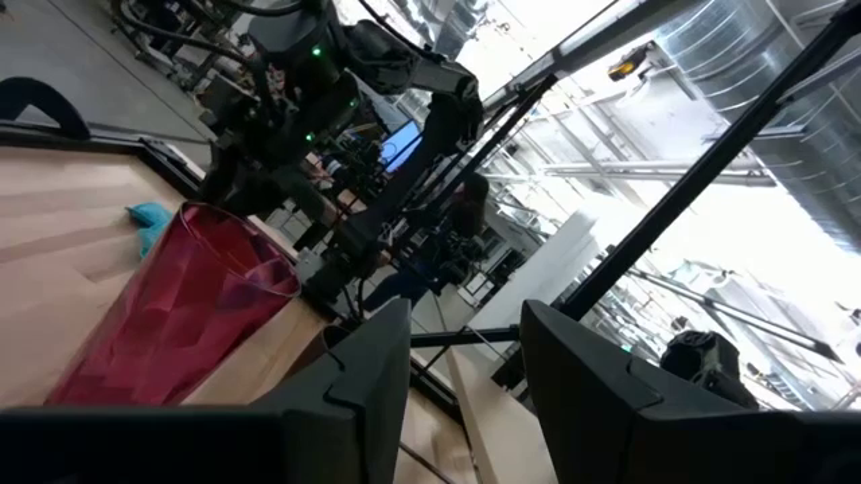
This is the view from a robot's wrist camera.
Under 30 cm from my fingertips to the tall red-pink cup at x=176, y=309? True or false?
true

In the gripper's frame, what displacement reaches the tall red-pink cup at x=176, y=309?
left: 15.6 cm / down: 6.3 cm / forward: 12.1 cm

